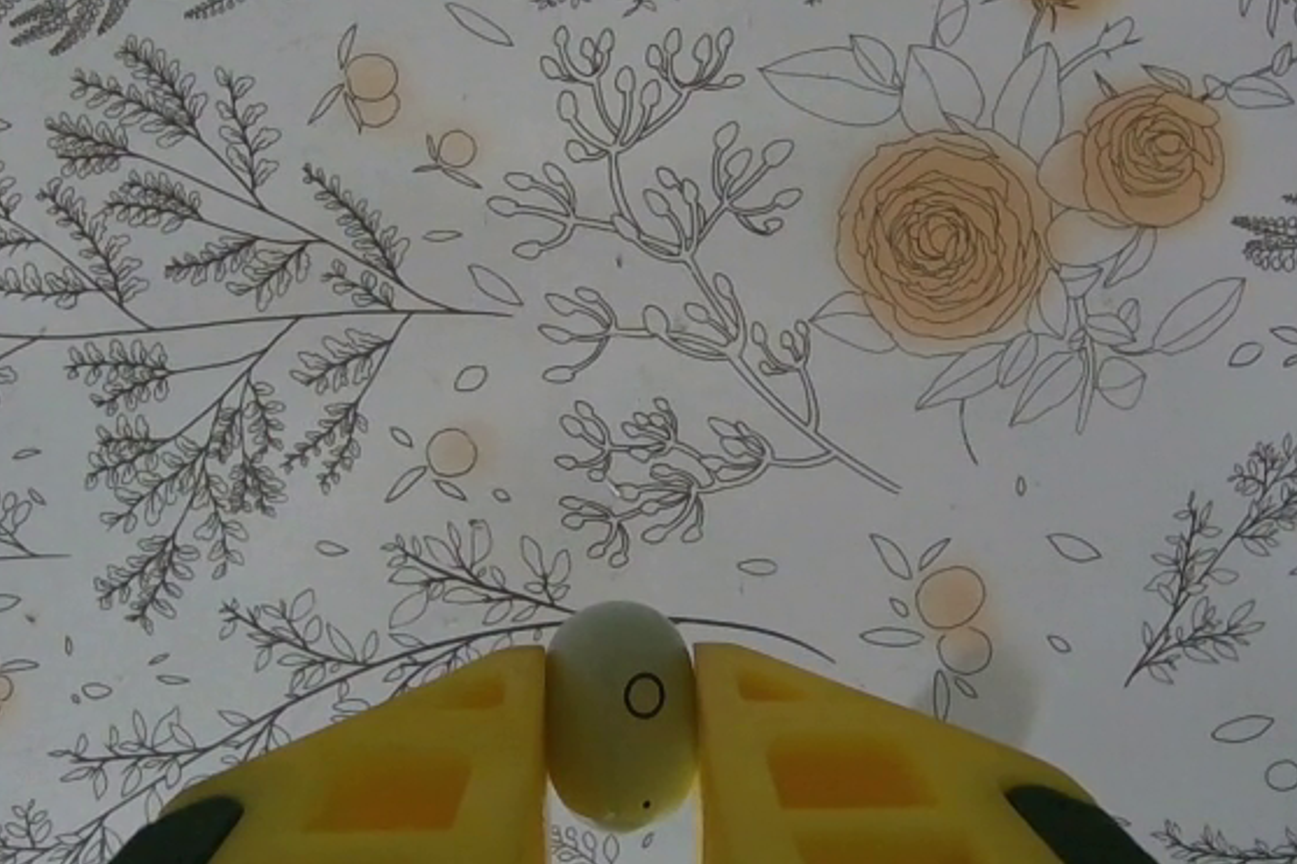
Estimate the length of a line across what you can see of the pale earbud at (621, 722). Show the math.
Real size ≈ 2.2 cm
Edges: (617, 601), (626, 832)
Size in pixels = sqrt((626 - 617)^2 + (832 - 601)^2) = 231 px
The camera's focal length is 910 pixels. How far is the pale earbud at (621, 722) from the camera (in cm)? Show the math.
Distance = focal length * real size / size in pixels = 910 * 2.2 / 231 = 8.7 cm
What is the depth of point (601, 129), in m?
0.165
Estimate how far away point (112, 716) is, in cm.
16.4
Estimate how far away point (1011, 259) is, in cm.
16.5
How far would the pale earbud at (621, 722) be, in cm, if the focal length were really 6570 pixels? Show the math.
Distance = focal length * real size / size in pixels = 6570 * 2.2 / 231 = 62.6 cm
